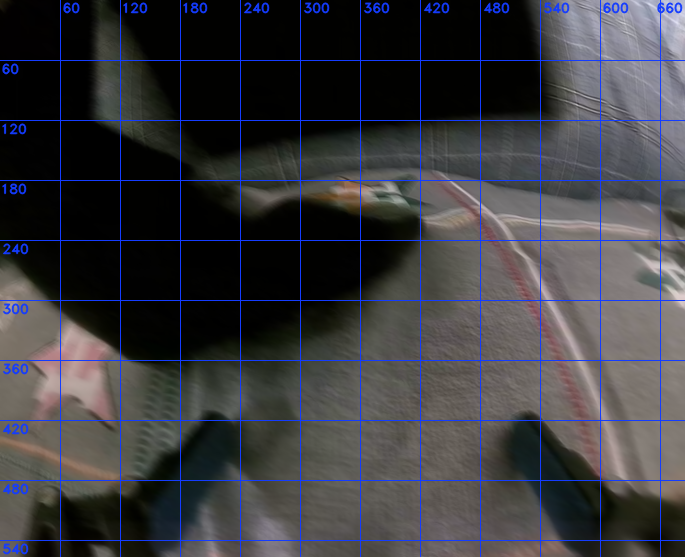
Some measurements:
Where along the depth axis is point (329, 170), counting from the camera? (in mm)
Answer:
329
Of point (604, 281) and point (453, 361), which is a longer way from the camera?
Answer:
point (604, 281)
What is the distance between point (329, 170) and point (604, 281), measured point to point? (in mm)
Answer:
267
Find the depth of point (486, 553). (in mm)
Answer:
68
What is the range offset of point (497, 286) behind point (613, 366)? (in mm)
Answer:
46
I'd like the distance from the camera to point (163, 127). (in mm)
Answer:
292
